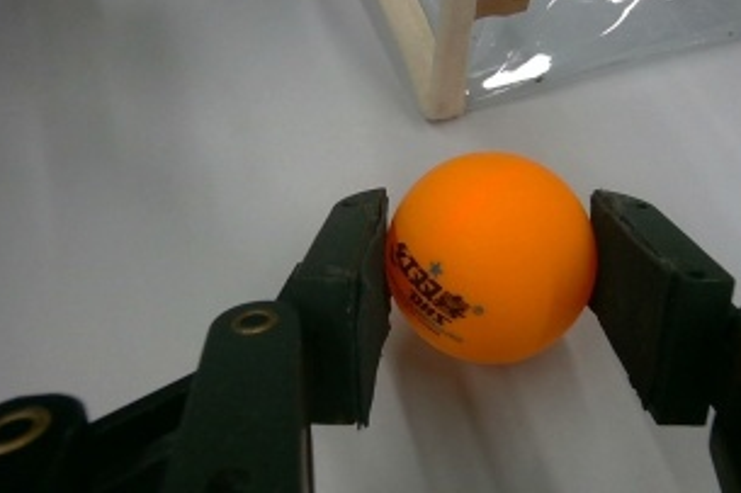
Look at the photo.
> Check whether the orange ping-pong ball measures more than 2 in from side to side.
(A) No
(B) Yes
(A)
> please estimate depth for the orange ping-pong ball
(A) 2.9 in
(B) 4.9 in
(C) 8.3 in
(A)
